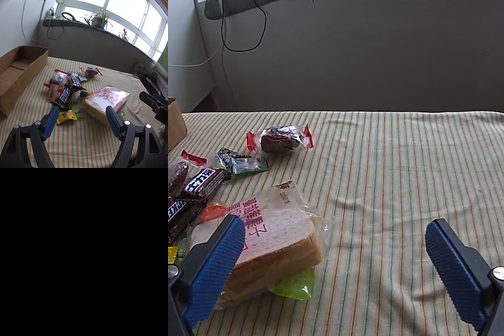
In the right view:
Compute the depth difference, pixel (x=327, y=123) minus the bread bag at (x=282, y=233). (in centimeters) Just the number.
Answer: 19.1
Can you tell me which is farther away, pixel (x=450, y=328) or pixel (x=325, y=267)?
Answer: pixel (x=325, y=267)
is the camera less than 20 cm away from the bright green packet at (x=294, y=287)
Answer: Yes.
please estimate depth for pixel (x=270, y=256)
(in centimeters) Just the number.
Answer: 15.9
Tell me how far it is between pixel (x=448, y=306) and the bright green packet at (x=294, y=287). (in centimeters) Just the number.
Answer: 11.9
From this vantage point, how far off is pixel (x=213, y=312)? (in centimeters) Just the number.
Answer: 17.0
